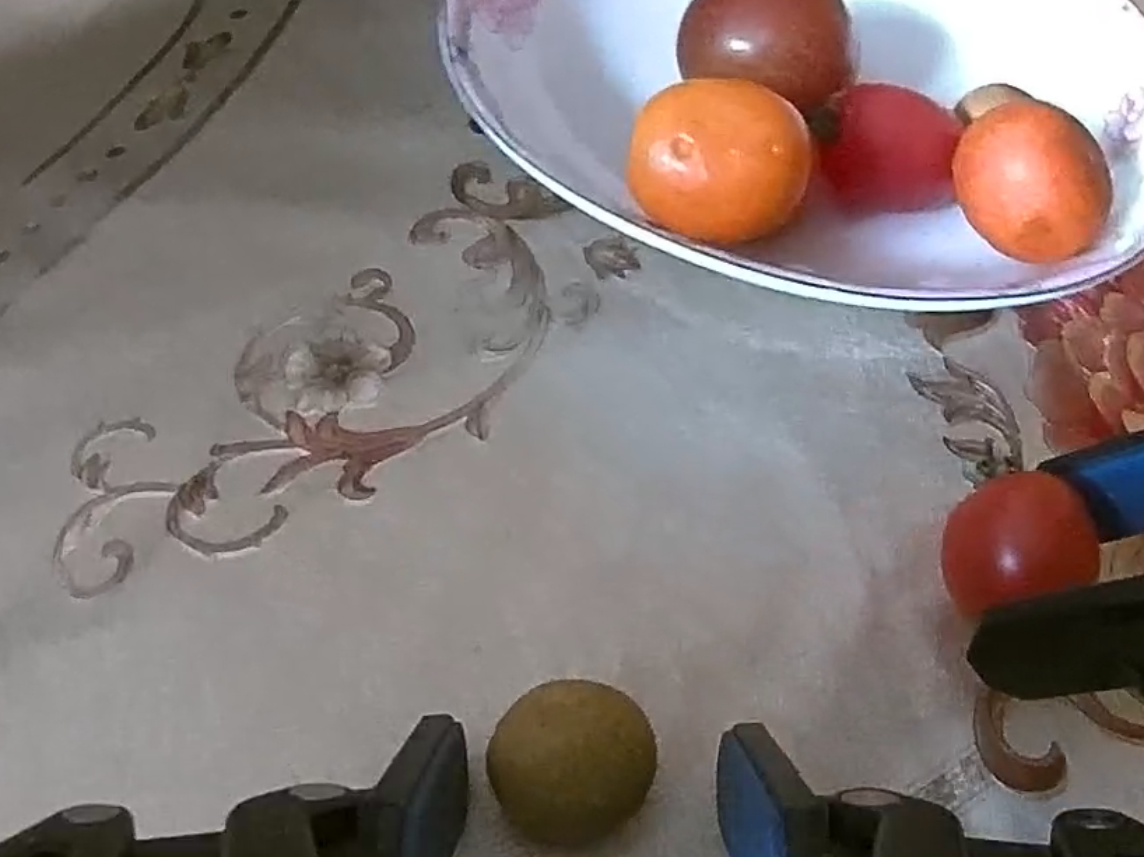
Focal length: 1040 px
Ignore everything else; how wide is the small olive-brown round fruit, in millimeters? Number only. (Use "NOT_FOUND" if it's out of view.) 26
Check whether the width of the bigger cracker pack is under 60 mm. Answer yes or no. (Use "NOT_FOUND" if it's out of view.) NOT_FOUND
tomato visible? Answer yes or no. Yes.
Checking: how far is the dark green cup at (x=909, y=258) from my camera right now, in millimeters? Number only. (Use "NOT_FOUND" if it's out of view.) NOT_FOUND
